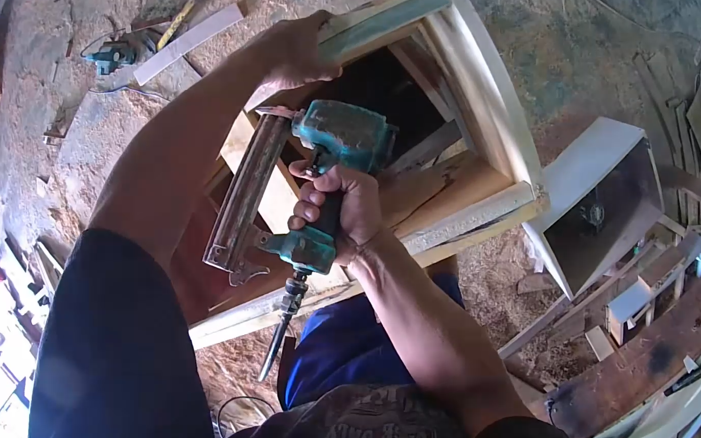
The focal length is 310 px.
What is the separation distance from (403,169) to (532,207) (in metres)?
0.396

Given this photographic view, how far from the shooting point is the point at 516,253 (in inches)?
45.77

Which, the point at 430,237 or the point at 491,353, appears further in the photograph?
the point at 430,237

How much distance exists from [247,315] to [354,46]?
1.479ft

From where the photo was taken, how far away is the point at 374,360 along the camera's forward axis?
511 millimetres

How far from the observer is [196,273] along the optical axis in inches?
24.50

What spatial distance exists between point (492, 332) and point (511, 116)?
127.3cm

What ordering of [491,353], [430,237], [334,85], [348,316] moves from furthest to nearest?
[334,85] > [348,316] > [430,237] > [491,353]

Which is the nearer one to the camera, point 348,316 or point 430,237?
point 430,237

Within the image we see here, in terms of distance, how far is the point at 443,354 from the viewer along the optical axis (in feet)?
0.980

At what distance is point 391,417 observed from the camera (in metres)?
0.264

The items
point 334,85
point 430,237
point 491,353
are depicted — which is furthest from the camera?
point 334,85

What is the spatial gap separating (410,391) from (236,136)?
0.386 metres

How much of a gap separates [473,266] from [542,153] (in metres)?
0.545

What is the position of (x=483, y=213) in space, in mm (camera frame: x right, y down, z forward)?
(180, -10, 397)

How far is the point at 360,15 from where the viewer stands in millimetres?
310

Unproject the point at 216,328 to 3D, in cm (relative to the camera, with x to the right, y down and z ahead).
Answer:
(-24.5, 20.0, 51.2)

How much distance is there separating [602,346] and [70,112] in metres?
2.670

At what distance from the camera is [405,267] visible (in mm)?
331

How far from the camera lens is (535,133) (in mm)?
1007

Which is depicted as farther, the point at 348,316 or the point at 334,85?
the point at 334,85

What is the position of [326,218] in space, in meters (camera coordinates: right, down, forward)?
(-0.025, -0.001, 0.338)

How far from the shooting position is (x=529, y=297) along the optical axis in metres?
1.226
